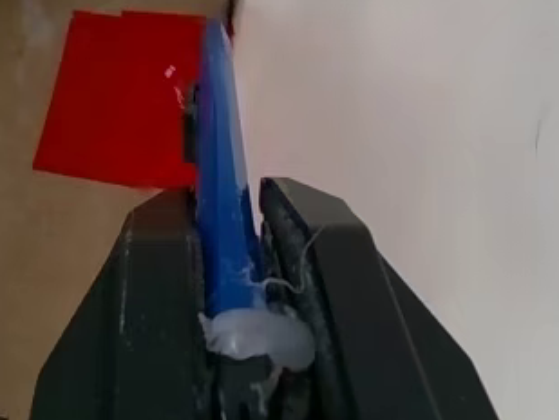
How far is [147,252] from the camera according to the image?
0.234 feet

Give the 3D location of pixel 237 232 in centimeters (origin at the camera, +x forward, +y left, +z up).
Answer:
(7.9, 0.5, -0.2)

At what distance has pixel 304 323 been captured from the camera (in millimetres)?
69

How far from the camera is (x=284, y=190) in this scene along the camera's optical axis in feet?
0.29

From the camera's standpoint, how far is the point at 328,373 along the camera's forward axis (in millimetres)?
63

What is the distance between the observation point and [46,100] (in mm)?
167

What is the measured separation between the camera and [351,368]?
0.06 metres

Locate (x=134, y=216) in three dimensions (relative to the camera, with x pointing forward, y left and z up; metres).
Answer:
(0.079, 0.016, -0.001)

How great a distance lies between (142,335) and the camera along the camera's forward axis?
0.06 meters

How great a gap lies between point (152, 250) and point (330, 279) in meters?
0.02

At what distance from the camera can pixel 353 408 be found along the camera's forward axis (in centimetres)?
5.9

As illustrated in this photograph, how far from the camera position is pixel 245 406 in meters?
0.06

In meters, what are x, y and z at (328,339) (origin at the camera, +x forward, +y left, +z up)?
(0.065, -0.004, -0.011)
